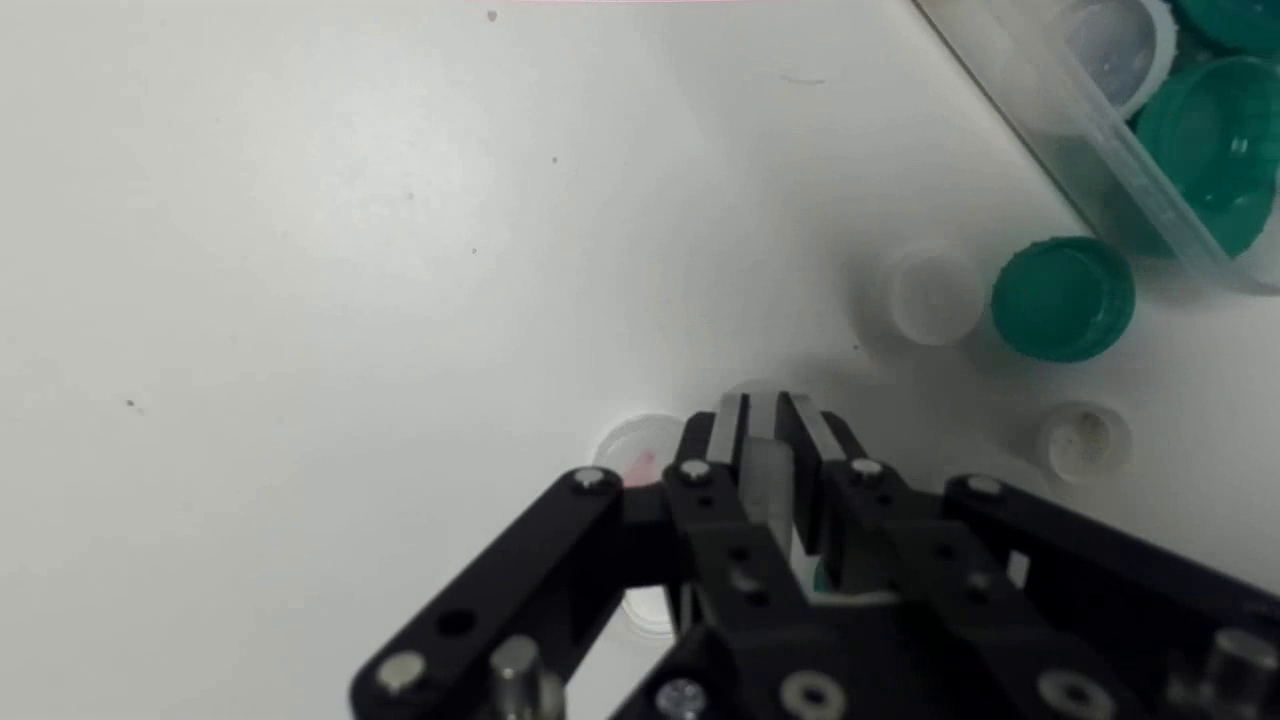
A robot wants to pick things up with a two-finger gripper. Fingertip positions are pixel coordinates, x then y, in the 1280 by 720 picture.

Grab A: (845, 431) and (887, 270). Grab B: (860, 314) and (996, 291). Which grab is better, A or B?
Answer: B

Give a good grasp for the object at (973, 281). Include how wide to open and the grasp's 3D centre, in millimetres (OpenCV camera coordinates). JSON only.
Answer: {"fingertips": [[852, 315], [1004, 280]], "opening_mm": 49, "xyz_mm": [96, -20, 219]}

